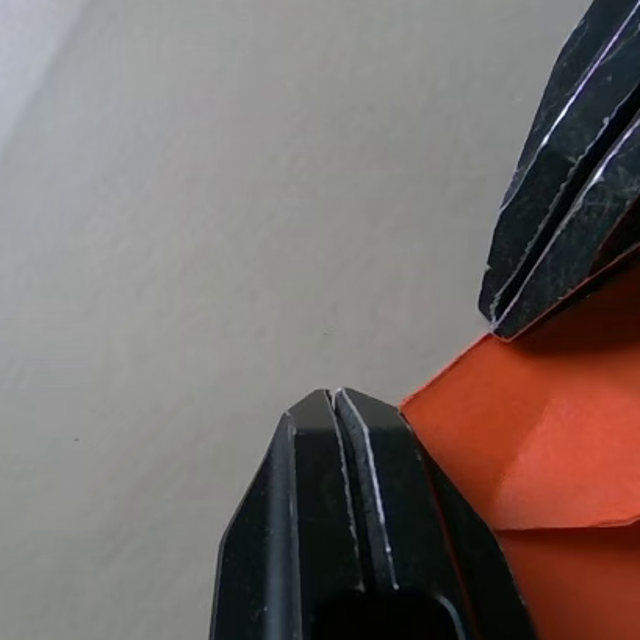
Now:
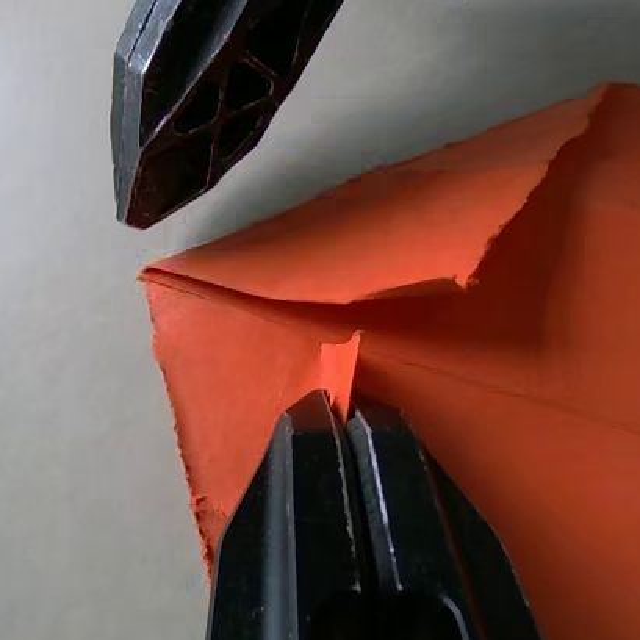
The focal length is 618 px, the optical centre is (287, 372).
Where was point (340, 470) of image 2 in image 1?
on the gripper
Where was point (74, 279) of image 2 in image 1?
[269, 370]
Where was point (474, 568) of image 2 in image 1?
on the gripper
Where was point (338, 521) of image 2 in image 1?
on the gripper
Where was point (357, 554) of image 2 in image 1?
on the gripper
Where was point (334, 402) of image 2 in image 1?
on the gripper
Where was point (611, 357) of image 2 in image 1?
out of view
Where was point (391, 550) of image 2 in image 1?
on the gripper
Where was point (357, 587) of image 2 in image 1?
on the gripper
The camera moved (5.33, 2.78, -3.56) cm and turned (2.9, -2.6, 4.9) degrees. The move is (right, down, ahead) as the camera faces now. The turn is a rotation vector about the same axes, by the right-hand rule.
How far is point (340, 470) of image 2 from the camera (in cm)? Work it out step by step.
Same point in image 1: it moves with the camera, so can't triangulate
Depth by eye ≈ 7.0 cm
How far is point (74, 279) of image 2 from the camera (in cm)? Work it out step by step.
Same point in image 1: (269, 370)
Lens distortion: small
Without the rotation = (269, 370) rotated by (-2.9, 2.6, -4.9) degrees = (298, 402)
Parallax in x = 298 - 74 = 224 px
Pixels from centre = 298 - 287 = 11 px
Depth = (focal length · move right - pixels from centre · move ahead) / parallax = (618 · 5.33 - 11 · (-3.56)) / 224 = (3293.94 - (-39.16)) / 224 = 3333.1 / 224 = 14.9 cm
